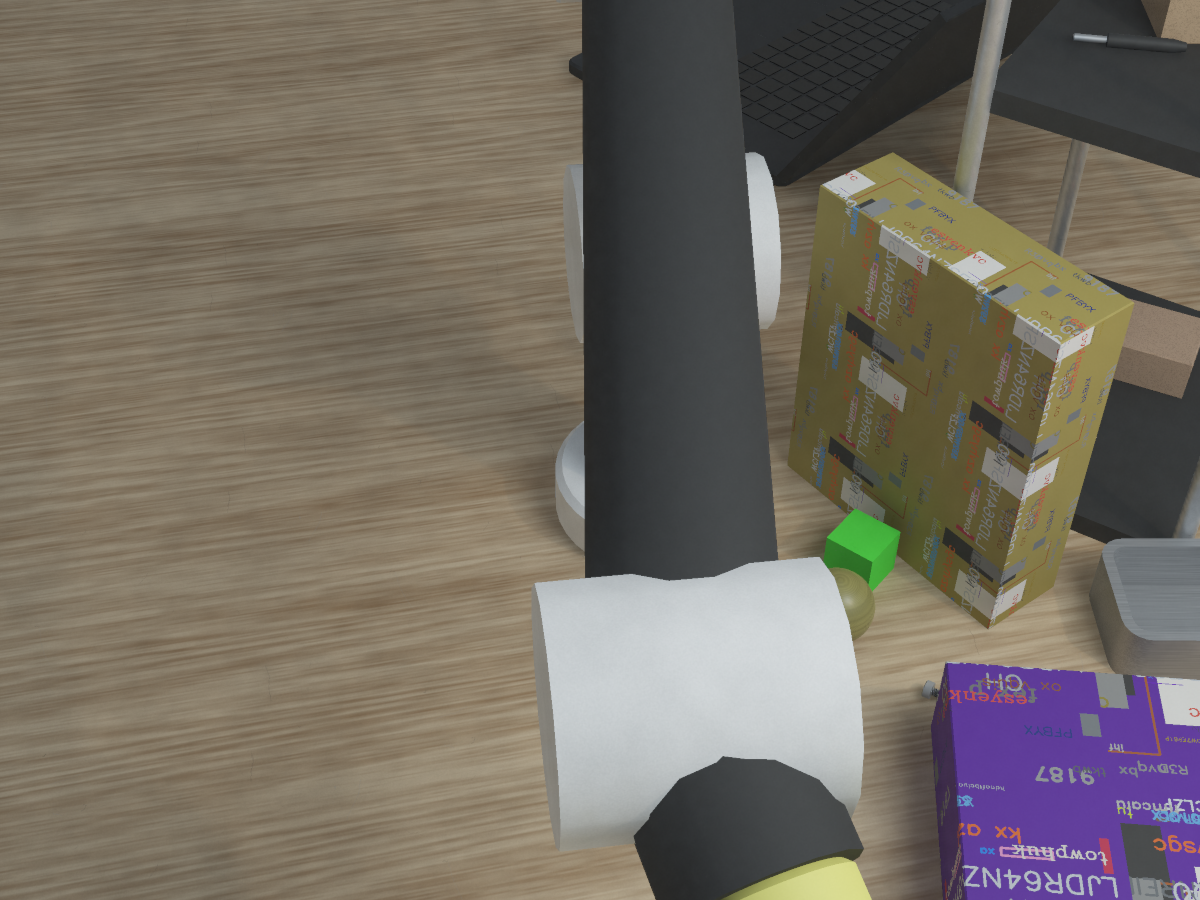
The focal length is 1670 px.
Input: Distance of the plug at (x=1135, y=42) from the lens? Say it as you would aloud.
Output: Eighty-nine centimetres
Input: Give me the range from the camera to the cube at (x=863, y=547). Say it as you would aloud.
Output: Ninety-five centimetres
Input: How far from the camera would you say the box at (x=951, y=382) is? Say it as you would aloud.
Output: Eighty-eight centimetres
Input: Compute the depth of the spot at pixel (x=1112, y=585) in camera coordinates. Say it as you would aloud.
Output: Ninety-two centimetres
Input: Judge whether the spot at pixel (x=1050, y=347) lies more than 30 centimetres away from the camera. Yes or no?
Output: Yes
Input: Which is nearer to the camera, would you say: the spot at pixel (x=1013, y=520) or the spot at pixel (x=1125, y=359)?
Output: The spot at pixel (x=1013, y=520)
